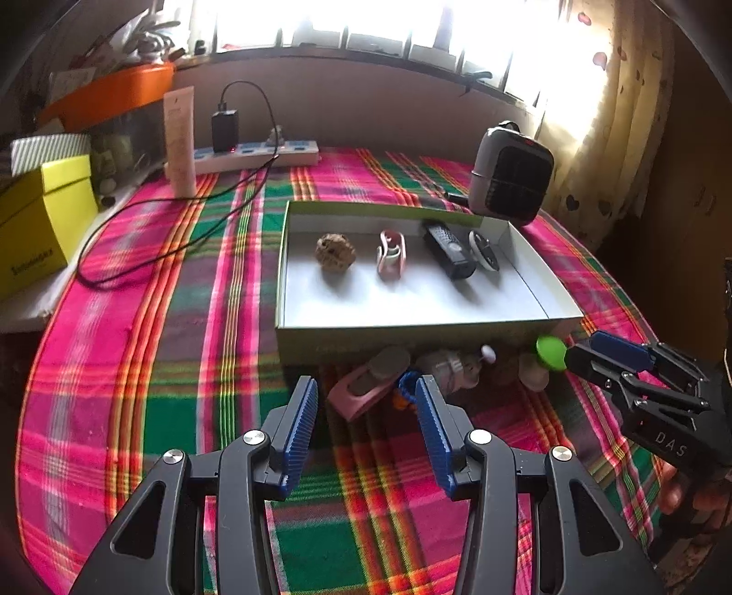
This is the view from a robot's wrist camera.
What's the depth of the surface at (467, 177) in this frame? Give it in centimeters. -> Roughly 50.0cm
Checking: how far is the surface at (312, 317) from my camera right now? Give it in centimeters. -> Roughly 19.1cm
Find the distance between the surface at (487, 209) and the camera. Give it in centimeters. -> Roughly 33.8cm
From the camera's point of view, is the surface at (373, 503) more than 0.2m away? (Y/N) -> N
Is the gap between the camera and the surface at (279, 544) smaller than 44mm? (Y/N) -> N
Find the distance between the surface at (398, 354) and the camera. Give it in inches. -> Roughly 6.2in
